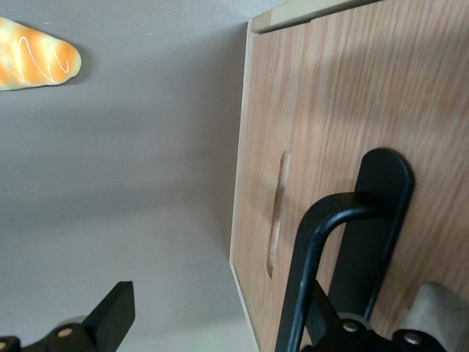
horizontal and vertical end effector correction for the orange-striped bread roll at pixel <37, 59> ... 17 centimeters to the left, then 15 centimeters up
approach-axis distance from the gripper tips to the orange-striped bread roll at pixel <37, 59> ... 13 centimeters
